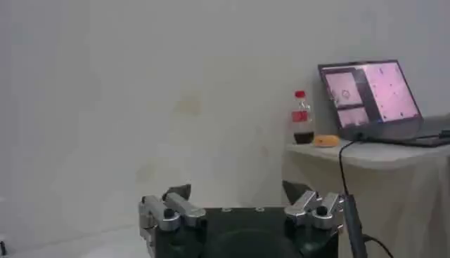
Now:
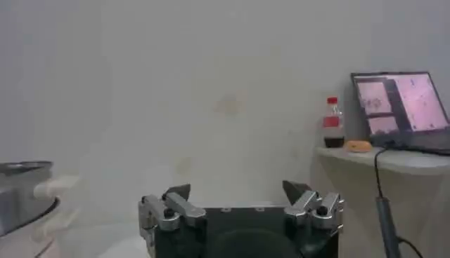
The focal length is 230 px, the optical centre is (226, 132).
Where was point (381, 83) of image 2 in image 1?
[350, 74]
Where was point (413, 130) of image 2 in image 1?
[384, 120]
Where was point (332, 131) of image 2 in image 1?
[301, 126]
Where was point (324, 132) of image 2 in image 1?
[293, 127]
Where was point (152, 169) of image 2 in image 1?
[109, 179]
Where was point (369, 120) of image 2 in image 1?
[339, 112]
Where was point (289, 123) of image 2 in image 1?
[256, 121]
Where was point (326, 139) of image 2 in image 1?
[296, 135]
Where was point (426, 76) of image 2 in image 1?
[395, 64]
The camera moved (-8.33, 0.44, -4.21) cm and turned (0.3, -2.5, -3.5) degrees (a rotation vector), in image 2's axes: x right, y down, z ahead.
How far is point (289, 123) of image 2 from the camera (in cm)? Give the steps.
Match in image 1: (256, 121)
Lens distortion: small
Without the rotation = (256, 121) rotated by (-0.3, 2.5, 3.5) degrees = (267, 124)
Disparity in x = 267 - 289 = -22 px
Pixels from centre = 267 - 226 = 41 px
Depth = (focal length * move right - pixels from centre * move ahead) / disparity = (230 * (-8.33) - 41 * (-4.21)) / (-22) = (-1915.9 - (-172.61)) / (-22) = -1743.29 / (-22) = 79.2 cm
